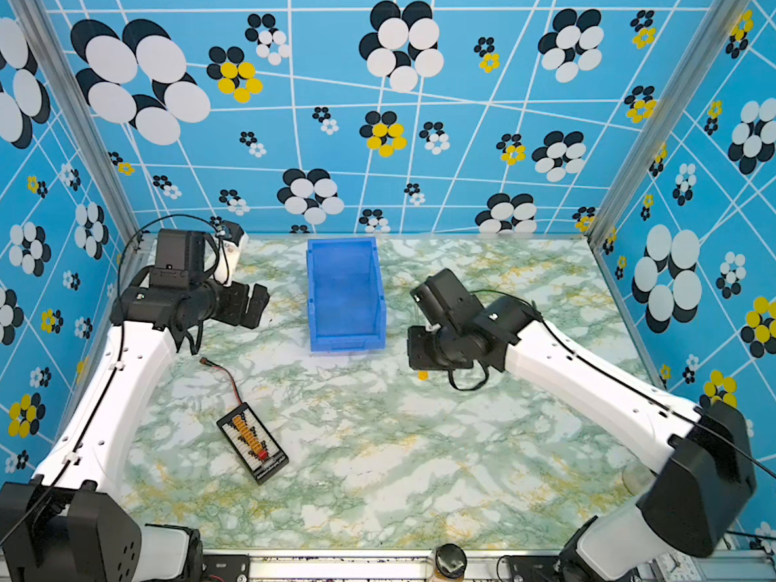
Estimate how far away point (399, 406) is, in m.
0.936
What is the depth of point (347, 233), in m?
1.266
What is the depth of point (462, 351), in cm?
61.3
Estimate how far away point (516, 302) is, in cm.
58.8
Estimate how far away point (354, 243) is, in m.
1.069
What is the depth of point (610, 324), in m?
1.053
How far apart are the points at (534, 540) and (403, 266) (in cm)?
61.8
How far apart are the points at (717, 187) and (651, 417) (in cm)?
64.3
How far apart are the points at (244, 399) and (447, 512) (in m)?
0.422
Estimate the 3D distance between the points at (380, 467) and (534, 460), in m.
0.276
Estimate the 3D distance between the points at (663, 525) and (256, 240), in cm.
97.5
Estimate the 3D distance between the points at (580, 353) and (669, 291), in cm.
64.4
